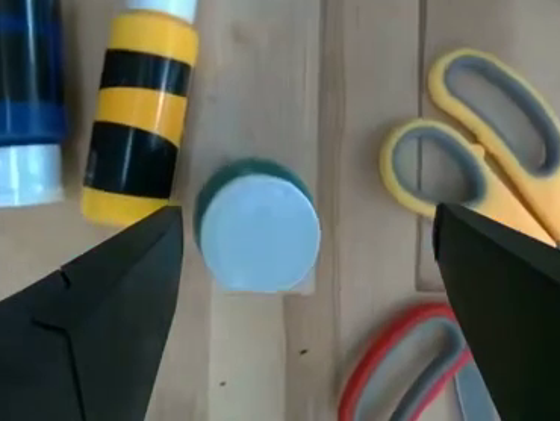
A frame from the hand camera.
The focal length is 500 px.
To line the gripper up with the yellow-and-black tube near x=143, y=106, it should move 5.6 centimeters left and 0.9 centimeters up.
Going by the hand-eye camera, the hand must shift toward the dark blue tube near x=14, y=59 up.
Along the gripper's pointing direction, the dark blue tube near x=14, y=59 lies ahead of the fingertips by 7.7 centimeters.
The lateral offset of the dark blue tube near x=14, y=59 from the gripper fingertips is 10.1 centimeters left.
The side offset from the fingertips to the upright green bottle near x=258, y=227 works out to 1.4 centimeters left.
